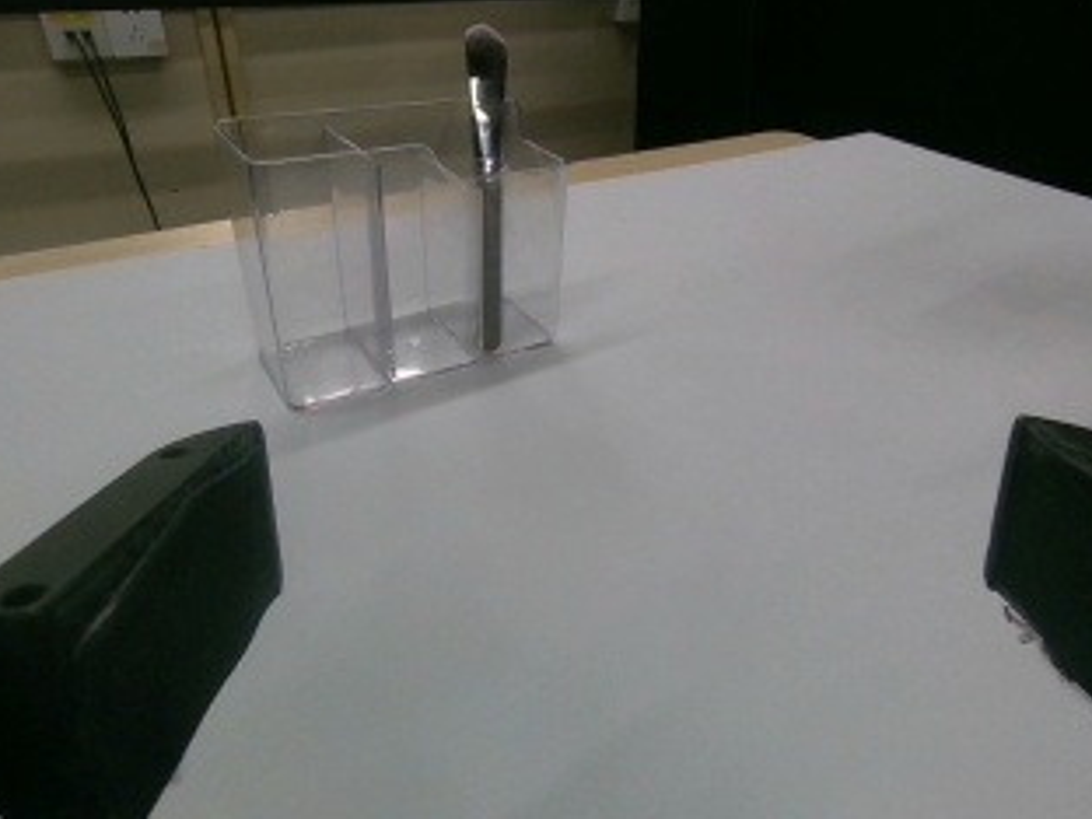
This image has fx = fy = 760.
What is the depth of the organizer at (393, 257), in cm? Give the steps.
Real span ≈ 11.3 cm
Opposite edges: (370, 105), (442, 369)
Span in the image = sqrt((442 - 370)^2 + (369 - 105)^2) = 274 px
Depth = focal length * real span / span in the image = 760 * 11.3 / 274 = 31.3 cm
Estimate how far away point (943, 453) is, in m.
0.303
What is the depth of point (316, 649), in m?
0.212
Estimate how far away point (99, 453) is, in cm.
27.8
